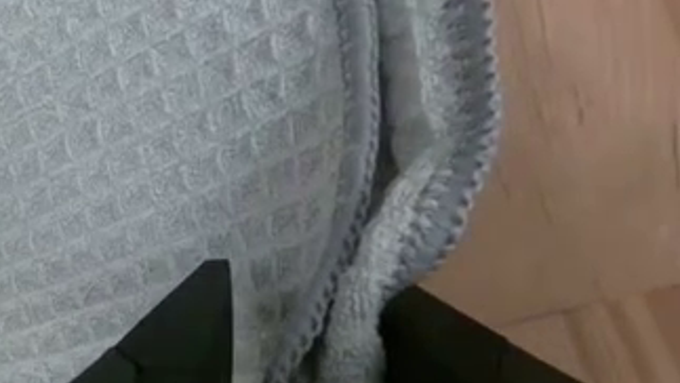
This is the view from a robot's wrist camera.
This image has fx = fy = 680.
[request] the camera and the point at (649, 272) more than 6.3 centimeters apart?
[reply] Yes.
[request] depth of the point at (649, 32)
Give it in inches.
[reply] Approximately 3.9 inches.
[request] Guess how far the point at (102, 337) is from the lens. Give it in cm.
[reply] Approximately 12.8 centimeters.
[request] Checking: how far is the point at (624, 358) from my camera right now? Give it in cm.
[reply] Approximately 10.9 centimeters.
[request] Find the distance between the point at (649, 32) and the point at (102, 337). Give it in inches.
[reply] Approximately 4.1 inches.
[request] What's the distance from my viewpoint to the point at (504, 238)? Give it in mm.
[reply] Approximately 110 millimeters.
